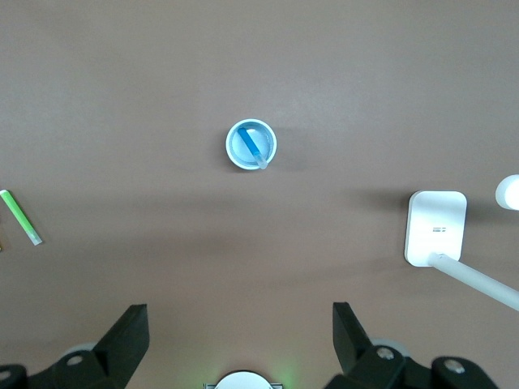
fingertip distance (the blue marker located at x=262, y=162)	0.417 m
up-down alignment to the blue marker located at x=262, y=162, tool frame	up 0.072 m
